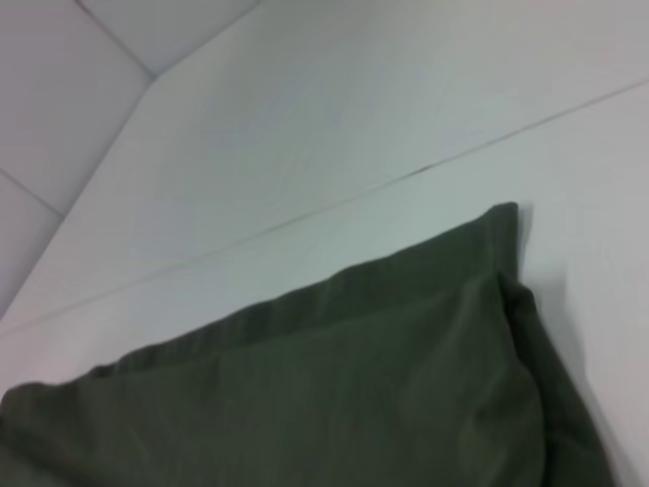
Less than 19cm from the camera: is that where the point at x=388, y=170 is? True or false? False
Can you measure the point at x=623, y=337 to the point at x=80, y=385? Around 0.45m
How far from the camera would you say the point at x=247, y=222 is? Around 0.56m
